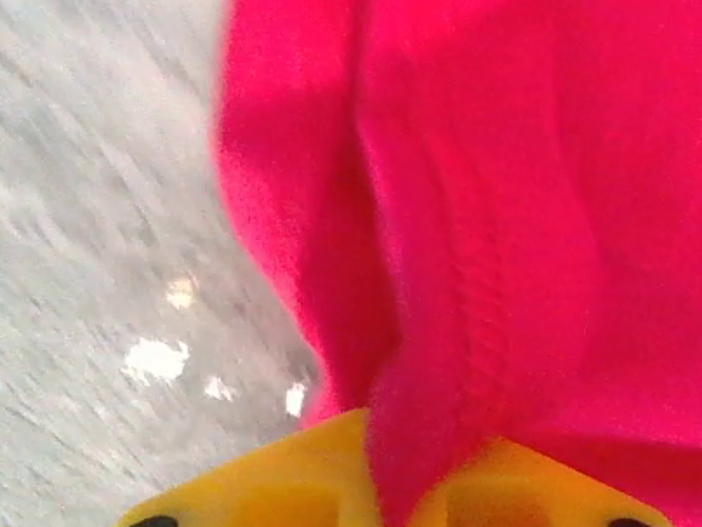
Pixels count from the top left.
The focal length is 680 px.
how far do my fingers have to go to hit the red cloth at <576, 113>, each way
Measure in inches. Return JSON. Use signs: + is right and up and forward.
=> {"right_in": 1.1, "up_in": 1.4, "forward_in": 1.4}
